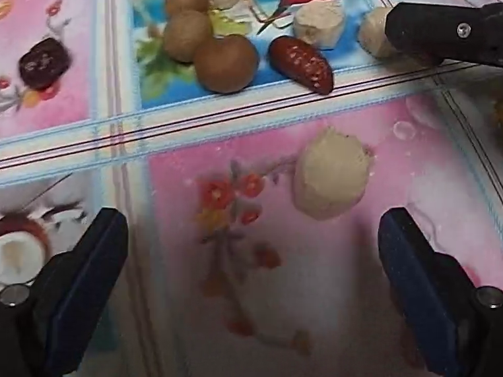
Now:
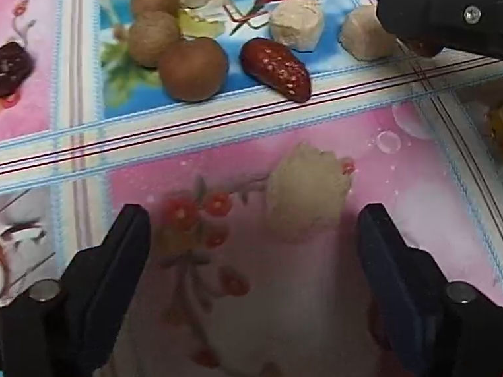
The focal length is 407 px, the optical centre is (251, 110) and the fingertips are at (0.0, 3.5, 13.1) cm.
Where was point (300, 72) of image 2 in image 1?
[324, 67]
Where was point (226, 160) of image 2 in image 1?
[258, 146]
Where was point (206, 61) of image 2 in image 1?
[237, 57]
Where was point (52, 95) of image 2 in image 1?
[90, 88]
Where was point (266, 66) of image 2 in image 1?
[293, 61]
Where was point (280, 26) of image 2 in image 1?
[304, 26]
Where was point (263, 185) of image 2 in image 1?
[292, 168]
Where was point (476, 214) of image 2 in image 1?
[485, 196]
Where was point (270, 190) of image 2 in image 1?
[299, 173]
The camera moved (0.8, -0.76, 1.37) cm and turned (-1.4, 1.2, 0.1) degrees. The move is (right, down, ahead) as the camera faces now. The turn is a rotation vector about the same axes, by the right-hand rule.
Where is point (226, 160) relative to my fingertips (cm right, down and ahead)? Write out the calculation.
In image 1: (258, 146)
Lens distortion: small
Without the rotation = (258, 146) rotated by (1.4, -1.2, -0.1) degrees = (250, 136)
Shift in x = 250 − 226 = 24 px
Pixels from centre = 250 − 251 = -1 px
Depth = (focal length × move right − pixels from centre × move ahead) ÷ shift = (407 × 0.8 − (-1) × 1.37) ÷ 24 = (325.6 − (-1.37)) ÷ 24 = 326.97 ÷ 24 = 13.6 cm
Right of the camera = (x − centre x) × depth ÷ focal length = (226 − 251) × 13.6 ÷ 407 = -0.8 cm
Down from the camera = (y − centre y) × depth ÷ focal length = (160 − 110) × 13.6 ÷ 407 = 1.7 cm
From the fingertips = (right, down, depth) − fingertips = (-0.8, 1.7, 13.6) − (0.0, 3.5, 13.1) = (-0.8, -1.8, 0.5) cm
Would the fingertips close on that exact spot? maybe
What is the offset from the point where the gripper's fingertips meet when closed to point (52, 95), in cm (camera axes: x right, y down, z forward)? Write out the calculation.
In image 1: (90, 88)
Lens distortion: too large to triangulate
Depth ≈ 15.5 cm
Right of the camera ≈ -8.3 cm
Down from the camera ≈ -0.6 cm
From the fingertips = (right, down, depth) − fingertips = (-8.3, -0.6, 15.5) − (0.0, 3.5, 13.1) = (-8.3, -4.1, 2.4) cm
Would the fingertips close on that exact spot? no
